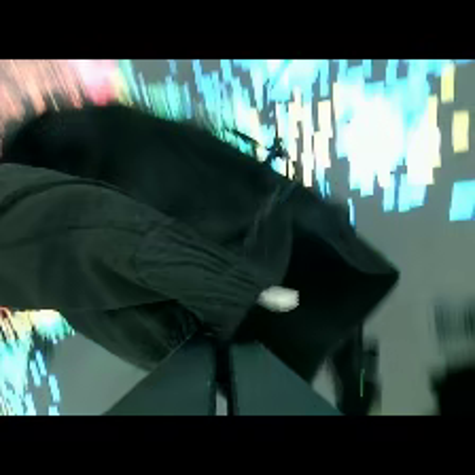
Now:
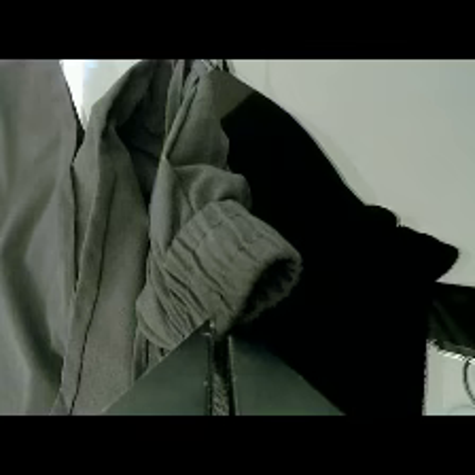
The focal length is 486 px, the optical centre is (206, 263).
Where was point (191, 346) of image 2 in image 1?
on the gripper
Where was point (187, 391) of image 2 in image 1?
on the gripper
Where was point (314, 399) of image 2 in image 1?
on the gripper
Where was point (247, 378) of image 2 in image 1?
on the gripper
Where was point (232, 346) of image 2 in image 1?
on the gripper
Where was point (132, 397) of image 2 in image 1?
on the gripper
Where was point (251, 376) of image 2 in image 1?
on the gripper
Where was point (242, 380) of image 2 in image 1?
on the gripper
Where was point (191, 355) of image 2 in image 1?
on the gripper
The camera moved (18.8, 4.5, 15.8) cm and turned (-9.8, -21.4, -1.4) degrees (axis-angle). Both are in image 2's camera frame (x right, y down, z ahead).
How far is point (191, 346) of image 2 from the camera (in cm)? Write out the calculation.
Same point in image 1: it moves with the camera, so can't triangulate
Estimated depth ≈ 13.7 cm
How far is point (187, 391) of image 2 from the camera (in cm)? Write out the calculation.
Same point in image 1: it moves with the camera, so can't triangulate
Estimated depth ≈ 11.1 cm
